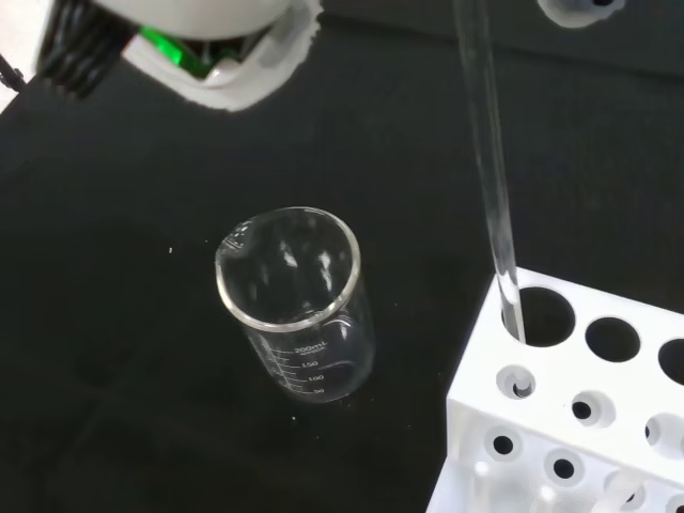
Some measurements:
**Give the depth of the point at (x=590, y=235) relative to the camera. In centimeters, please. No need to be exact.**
approx. 40cm

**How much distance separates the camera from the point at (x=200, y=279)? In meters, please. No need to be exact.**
approx. 0.42m

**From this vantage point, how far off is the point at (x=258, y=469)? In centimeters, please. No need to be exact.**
approx. 35cm

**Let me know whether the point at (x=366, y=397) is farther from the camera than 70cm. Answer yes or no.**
no

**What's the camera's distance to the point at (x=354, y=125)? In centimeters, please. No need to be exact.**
approx. 48cm

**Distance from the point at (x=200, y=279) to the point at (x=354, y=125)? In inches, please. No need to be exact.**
approx. 6in

